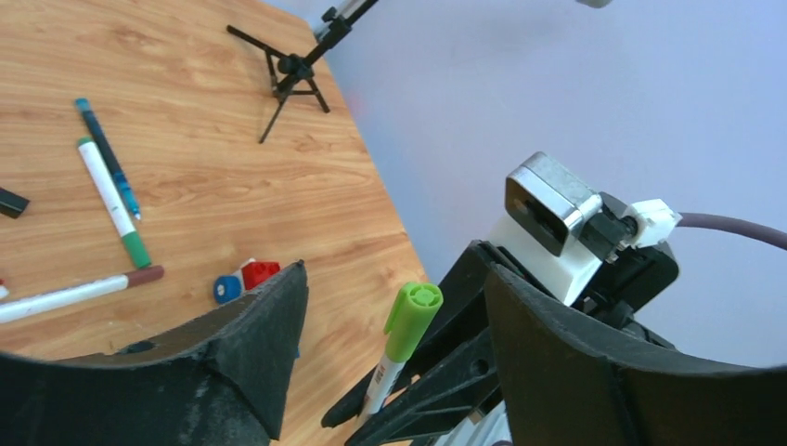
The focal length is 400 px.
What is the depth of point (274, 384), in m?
0.104
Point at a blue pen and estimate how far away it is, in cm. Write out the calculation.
Position in the image: (83, 106)
Edges: (80, 99), (139, 219)
Apparent span = sqrt((139 - 80)^2 + (219 - 99)^2) = 134 px
True span ≈ 12.2 cm
Depth = focal length * true span / apparent span = 400 * 12.2 / 134 = 36.4 cm
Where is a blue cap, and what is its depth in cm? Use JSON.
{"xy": [227, 288], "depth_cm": 36.9}
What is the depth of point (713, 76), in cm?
51.6
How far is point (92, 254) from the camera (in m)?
0.316
